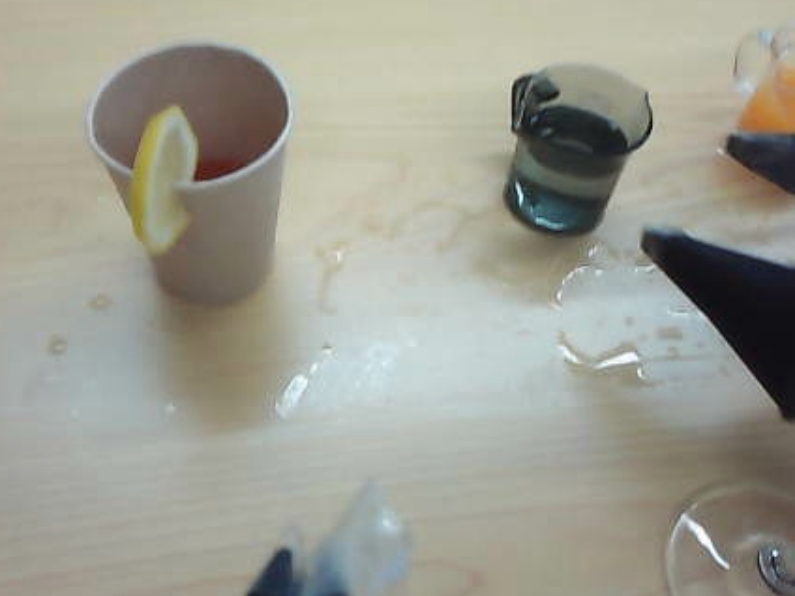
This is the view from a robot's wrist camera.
please estimate depth for the cup
Use inches. Tell me briefly. Answer: Around 14.6in.
is the cup thinner than 1in across Answer: No.
What is the longest dimension of the cup, in inches? Tell me briefly. Answer: around 3.2in
